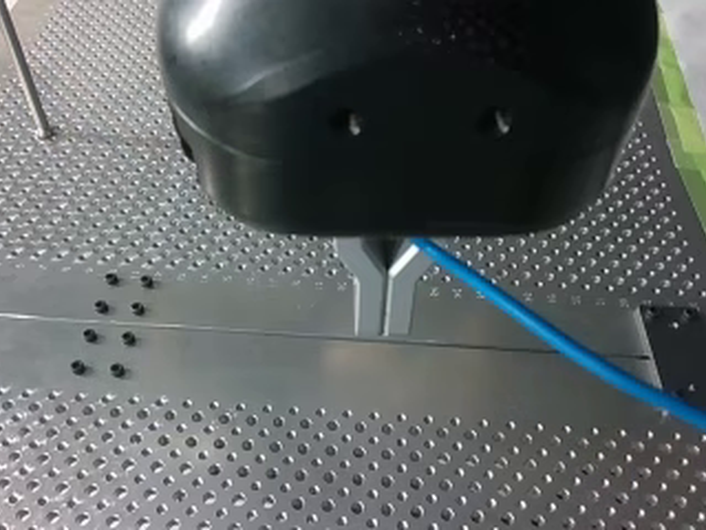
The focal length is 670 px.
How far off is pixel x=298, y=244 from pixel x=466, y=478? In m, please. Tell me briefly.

~0.255 metres

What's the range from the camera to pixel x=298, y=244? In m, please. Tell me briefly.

About 0.608 metres.

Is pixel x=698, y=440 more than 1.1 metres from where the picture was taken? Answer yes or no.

No

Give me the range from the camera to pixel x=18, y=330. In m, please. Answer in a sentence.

I'd say 0.531 metres.

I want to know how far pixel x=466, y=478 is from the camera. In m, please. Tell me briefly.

Approximately 0.463 metres.

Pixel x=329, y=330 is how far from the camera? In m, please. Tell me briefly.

About 0.544 metres.

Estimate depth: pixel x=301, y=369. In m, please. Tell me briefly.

Looks like 0.517 metres.

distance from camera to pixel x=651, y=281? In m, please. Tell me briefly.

Approximately 0.594 metres.

